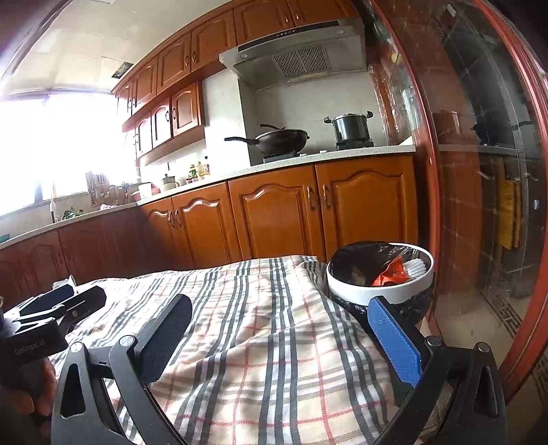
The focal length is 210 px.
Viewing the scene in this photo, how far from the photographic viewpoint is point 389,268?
31.9 cm

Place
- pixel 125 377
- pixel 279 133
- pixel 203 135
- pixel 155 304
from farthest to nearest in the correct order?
pixel 203 135 → pixel 279 133 → pixel 155 304 → pixel 125 377

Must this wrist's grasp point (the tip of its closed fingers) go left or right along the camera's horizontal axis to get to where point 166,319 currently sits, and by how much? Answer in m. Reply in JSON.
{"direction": "left", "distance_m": 0.053}

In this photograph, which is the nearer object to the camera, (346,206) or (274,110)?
(346,206)

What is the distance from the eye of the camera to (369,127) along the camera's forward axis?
1211 millimetres

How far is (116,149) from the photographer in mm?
1570

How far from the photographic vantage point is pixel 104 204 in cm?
131.3

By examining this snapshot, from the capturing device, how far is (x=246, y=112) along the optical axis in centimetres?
125.0

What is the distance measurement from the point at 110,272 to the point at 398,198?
1763mm

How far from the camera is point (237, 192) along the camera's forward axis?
3.410 ft

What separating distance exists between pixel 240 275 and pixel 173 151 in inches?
70.84

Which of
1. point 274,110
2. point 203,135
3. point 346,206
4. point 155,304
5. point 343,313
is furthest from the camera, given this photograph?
point 203,135

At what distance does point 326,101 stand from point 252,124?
0.552 meters

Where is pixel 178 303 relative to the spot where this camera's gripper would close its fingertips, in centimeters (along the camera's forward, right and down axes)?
(-3.4, -5.2, -0.1)

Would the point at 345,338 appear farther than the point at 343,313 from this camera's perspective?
No

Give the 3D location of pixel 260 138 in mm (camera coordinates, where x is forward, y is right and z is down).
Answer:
(1092, -101, -537)

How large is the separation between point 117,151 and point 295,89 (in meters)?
1.822

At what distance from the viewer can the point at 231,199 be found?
1.061 metres

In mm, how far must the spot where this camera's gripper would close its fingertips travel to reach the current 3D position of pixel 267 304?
203

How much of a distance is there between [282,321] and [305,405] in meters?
0.137

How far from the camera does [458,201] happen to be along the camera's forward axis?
48.5 centimetres

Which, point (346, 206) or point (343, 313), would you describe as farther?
point (346, 206)

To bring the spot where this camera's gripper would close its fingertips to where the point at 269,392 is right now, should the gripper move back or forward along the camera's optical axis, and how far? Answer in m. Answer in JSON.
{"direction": "forward", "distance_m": 0.030}

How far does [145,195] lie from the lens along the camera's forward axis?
1549mm

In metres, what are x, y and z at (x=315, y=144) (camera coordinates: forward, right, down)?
(1.360, 0.260, -0.620)

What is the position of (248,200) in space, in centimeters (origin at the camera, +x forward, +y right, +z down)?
(103.0, -14.8, -16.9)

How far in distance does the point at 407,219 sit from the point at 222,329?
86.6cm
